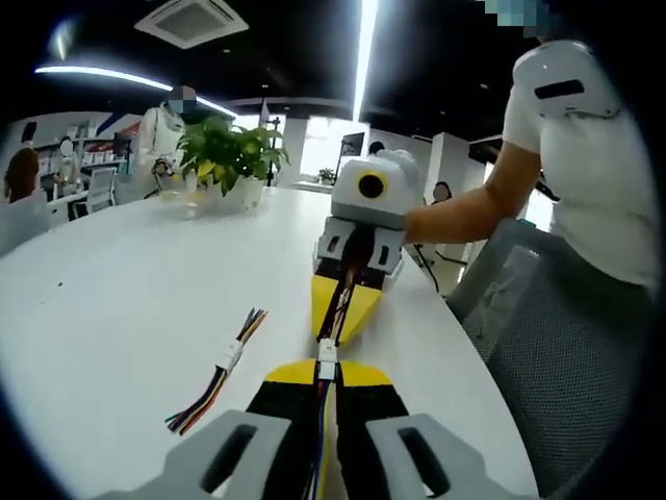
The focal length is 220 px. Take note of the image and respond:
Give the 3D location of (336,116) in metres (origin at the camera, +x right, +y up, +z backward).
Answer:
(0.170, 3.448, -4.564)

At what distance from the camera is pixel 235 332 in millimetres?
188

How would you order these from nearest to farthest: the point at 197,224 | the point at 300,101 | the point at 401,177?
the point at 401,177
the point at 197,224
the point at 300,101

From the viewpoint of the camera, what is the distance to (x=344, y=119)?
4.594m

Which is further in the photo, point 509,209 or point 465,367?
point 509,209

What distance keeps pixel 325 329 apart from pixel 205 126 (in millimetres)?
700

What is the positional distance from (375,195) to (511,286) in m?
0.223

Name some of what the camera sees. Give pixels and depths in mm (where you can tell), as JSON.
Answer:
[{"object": "joined connectors", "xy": [327, 352], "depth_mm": 127}, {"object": "white table", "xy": [125, 313]}]

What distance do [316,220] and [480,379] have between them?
631 millimetres

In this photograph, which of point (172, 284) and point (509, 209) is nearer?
point (172, 284)

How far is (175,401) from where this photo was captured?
0.332 ft

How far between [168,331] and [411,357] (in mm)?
239

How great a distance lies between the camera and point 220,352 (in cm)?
16.0

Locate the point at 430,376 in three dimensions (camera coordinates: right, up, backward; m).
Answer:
(0.093, -0.109, -0.166)

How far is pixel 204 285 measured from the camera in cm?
25.1

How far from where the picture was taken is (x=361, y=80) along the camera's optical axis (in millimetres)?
2434

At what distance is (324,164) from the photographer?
4833mm

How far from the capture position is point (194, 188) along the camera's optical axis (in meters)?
0.563
